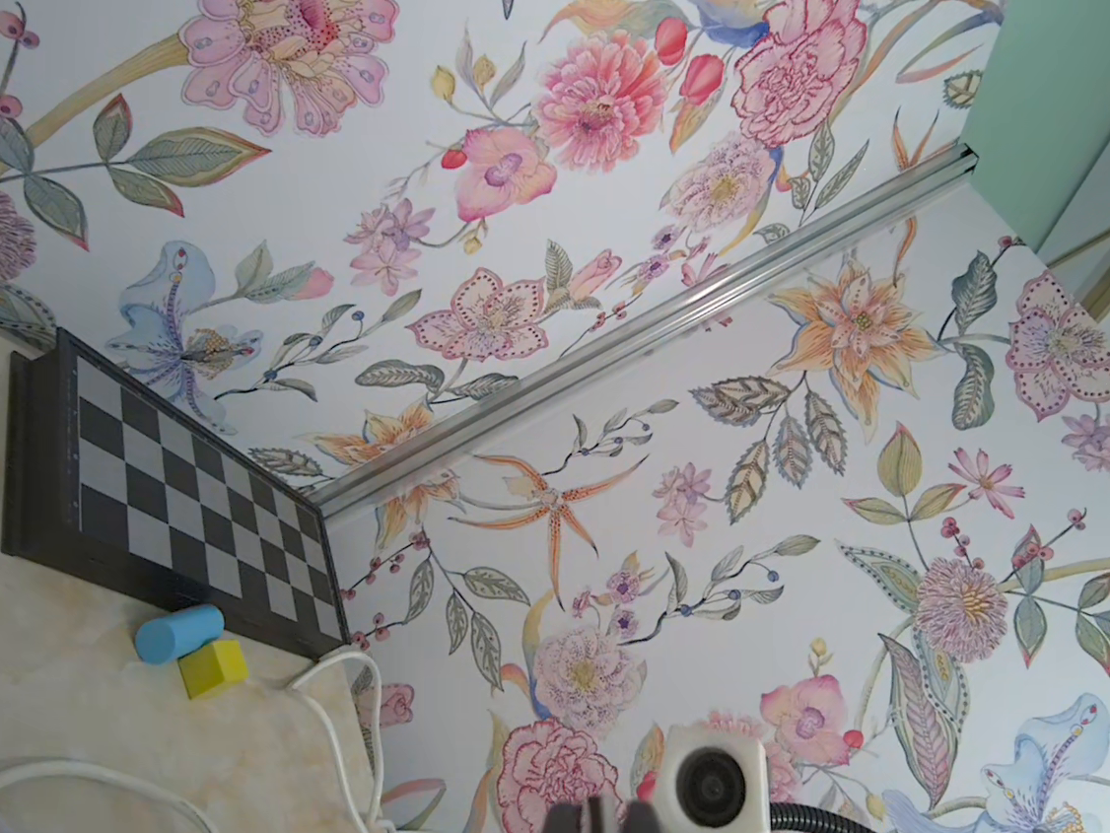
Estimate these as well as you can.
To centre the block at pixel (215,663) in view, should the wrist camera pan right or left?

Left.

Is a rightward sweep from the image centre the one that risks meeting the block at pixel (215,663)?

No.

